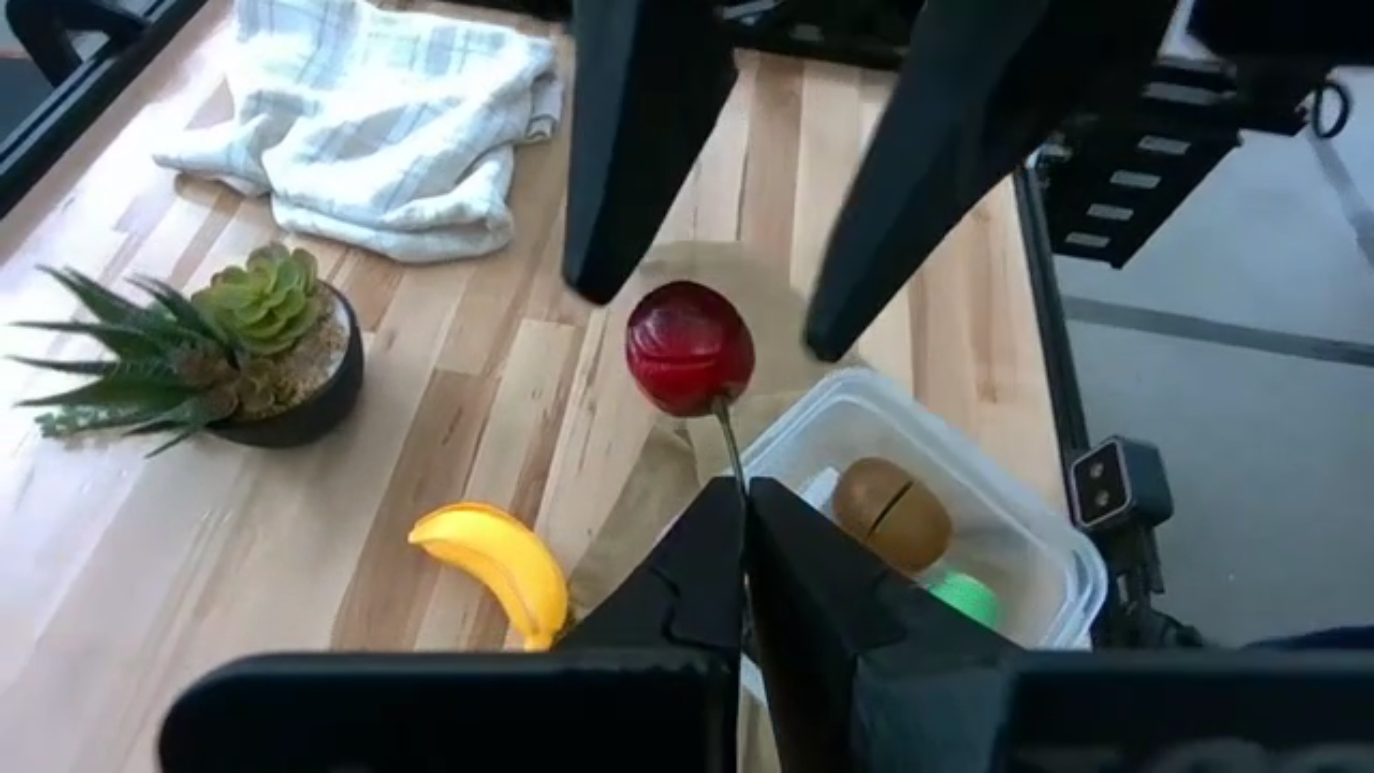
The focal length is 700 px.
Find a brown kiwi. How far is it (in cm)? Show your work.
Position in the image: (889, 512)
Endpoints: (842, 476), (943, 552)
Size in pixels = sqrt((943 - 842)^2 + (552 - 476)^2) = 126 px
True size: about 6.5 cm
Distance = focal length * true size / size in pixels = 700 * 6.5 / 126 = 36.1 cm
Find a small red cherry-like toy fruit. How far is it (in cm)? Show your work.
Position in the image: (690, 344)
Endpoints: (650, 292), (720, 397)
Size in pixels = sqrt((720 - 650)^2 + (397 - 292)^2) = 126 px
True size: about 2.3 cm
Distance = focal length * true size / size in pixels = 700 * 2.3 / 126 = 12.8 cm
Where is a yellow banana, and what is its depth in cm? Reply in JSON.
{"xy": [469, 535], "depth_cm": 35.6}
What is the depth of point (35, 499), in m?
0.375
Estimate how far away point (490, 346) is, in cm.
45.5
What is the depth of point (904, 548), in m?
0.364
